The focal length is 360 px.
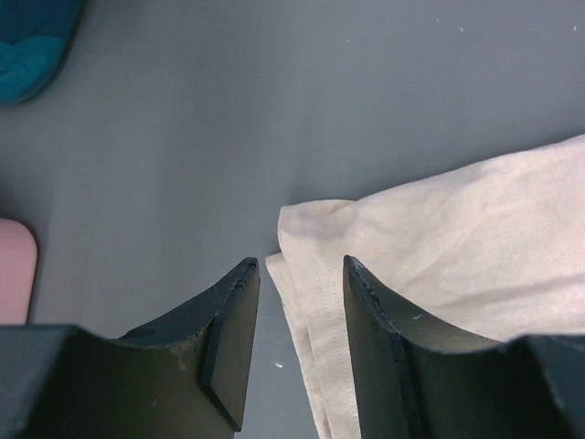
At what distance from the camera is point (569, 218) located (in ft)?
0.598

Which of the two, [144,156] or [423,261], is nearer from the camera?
[423,261]

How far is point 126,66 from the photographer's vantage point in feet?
0.800

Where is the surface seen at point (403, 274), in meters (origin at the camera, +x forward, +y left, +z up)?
(0.199, -0.059, -0.030)

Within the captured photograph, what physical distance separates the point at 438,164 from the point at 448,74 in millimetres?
52

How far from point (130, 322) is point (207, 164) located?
0.117 metres

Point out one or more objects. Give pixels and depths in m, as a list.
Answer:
- shirt (457, 238): 0.194 m

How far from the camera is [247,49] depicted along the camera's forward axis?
0.227 m

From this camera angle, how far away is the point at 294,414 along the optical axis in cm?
21.2

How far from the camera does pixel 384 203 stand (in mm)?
200

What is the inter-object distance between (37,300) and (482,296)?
0.291m

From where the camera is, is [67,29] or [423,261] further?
[67,29]

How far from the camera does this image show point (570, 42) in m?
0.191

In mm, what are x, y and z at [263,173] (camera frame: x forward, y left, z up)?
(222, 21, 29)

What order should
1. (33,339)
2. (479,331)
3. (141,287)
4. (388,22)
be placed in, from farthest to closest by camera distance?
(141,287) > (388,22) > (479,331) > (33,339)

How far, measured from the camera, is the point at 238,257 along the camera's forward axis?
223 mm

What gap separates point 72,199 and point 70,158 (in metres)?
0.029

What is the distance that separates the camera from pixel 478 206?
19.0 cm
